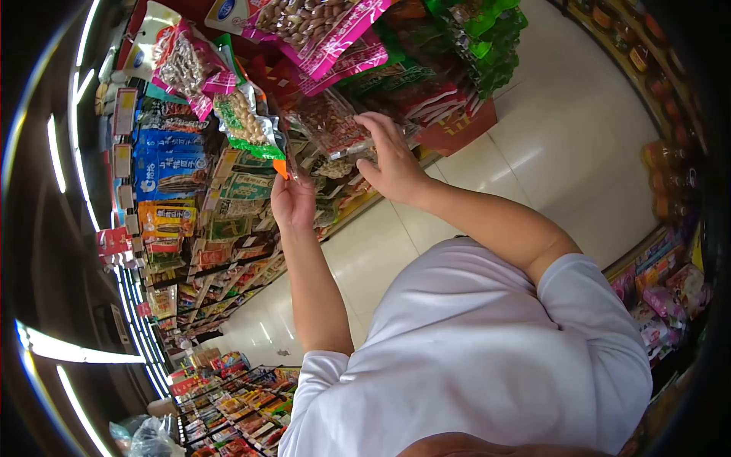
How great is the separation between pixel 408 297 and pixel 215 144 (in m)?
0.557

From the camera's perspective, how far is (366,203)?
1.663 metres

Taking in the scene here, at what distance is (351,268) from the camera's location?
200.4 cm

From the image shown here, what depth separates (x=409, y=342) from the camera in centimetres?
25.5

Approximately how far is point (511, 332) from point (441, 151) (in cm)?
125.7

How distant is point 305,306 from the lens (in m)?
0.385

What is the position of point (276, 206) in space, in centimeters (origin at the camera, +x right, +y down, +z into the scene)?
(-15.5, -4.2, 39.5)

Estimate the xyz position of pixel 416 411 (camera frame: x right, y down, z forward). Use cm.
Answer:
(5.0, 17.2, 16.9)

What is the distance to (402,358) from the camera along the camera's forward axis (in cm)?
23.7

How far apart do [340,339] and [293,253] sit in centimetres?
17.6

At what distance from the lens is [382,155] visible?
334 millimetres

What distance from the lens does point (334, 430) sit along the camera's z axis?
7.06 inches

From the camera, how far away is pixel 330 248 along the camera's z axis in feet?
6.740

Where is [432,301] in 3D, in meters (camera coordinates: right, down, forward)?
(0.094, 0.099, 0.304)

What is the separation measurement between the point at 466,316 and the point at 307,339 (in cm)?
27.7

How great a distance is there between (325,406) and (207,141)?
62.2cm

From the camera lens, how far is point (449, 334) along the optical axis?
9.29 inches

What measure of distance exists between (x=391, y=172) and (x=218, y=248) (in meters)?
0.988
